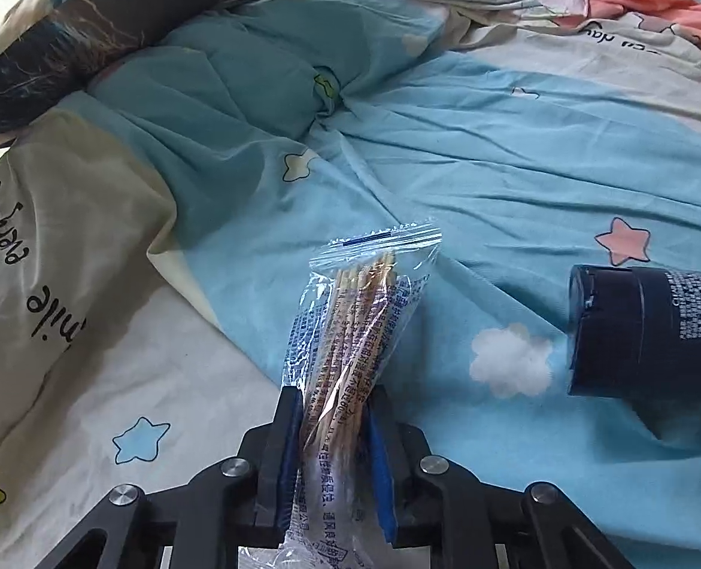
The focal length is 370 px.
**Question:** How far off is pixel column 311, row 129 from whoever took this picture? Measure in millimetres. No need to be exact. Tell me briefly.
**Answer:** Pixel column 311, row 129 lies at roughly 255mm from the camera.

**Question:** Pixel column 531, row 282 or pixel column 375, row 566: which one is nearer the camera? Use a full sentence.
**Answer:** Between pixel column 531, row 282 and pixel column 375, row 566, the one closer to the camera is pixel column 375, row 566.

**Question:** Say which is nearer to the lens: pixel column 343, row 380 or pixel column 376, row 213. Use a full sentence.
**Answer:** The nearer to the camera, of pixel column 343, row 380 and pixel column 376, row 213, is pixel column 343, row 380.

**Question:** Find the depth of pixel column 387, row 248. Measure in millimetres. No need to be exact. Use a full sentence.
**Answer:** From the look of it, pixel column 387, row 248 is 125mm from the camera.

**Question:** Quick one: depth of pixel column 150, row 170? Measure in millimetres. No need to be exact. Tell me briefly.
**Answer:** Pixel column 150, row 170 appears at a camera distance of 209mm.

